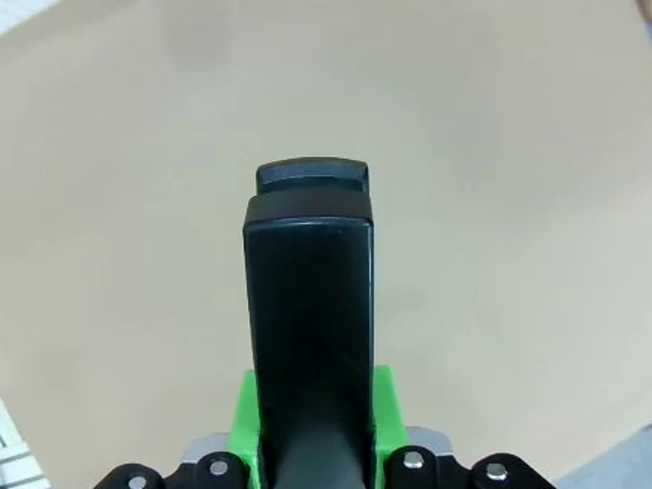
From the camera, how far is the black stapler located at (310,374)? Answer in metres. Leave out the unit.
0.113
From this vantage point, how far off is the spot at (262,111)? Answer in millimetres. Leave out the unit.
357
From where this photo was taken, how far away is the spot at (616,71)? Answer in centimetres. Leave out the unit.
37.7
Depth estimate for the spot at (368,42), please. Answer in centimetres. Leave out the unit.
35.8
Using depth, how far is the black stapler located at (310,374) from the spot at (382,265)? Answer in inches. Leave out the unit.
10.5
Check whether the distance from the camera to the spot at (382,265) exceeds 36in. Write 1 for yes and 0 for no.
0
